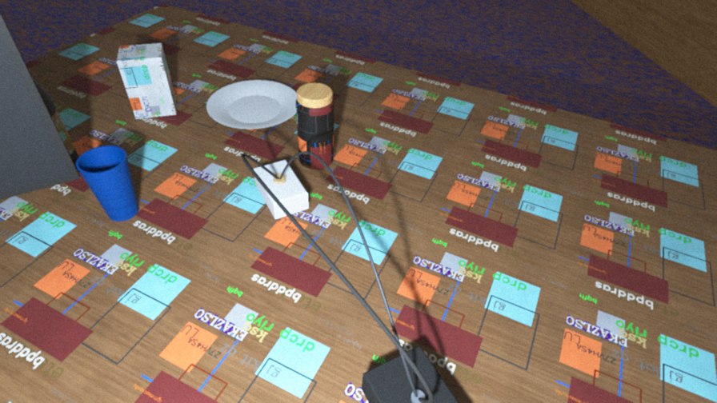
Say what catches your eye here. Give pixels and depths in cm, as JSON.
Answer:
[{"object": "jar", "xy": [315, 124], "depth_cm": 76.0}, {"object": "box", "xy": [147, 80], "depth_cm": 87.8}, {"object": "cup", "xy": [110, 181], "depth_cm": 66.0}, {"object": "plate", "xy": [252, 104], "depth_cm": 97.7}]

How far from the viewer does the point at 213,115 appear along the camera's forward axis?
3.006 feet

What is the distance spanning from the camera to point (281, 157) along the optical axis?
2.811 ft

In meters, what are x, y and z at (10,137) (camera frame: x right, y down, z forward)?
(-0.455, -0.084, 0.600)

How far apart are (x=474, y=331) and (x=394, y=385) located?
15.6cm

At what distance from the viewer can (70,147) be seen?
76.9 centimetres

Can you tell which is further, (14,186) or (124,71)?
(124,71)

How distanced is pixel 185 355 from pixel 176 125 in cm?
51.0

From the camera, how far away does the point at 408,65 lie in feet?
9.17

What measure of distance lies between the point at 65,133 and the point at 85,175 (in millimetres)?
163

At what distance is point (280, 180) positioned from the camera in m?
0.74

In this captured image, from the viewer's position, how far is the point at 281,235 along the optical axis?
714 mm

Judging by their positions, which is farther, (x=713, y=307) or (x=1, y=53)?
(x=713, y=307)

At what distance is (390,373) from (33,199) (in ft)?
2.11

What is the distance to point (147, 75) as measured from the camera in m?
0.87

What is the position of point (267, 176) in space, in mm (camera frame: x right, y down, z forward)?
(-150, -42, 758)

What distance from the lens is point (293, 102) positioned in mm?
970
